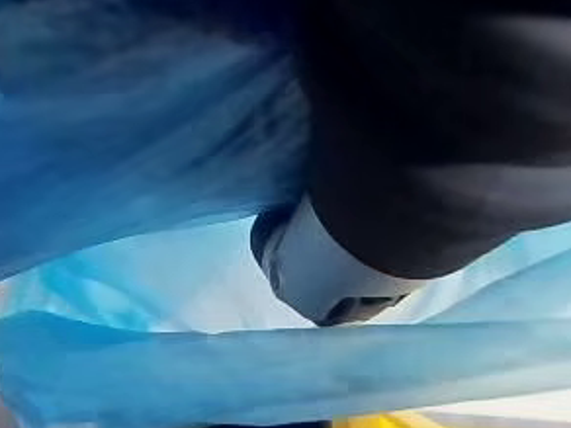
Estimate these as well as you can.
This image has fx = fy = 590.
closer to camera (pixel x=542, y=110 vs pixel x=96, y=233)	pixel x=542, y=110
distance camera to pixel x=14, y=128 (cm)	9
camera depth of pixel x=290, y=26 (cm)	8
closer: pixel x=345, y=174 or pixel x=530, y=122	pixel x=530, y=122
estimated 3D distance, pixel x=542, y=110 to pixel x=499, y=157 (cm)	1
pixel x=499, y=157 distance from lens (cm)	7
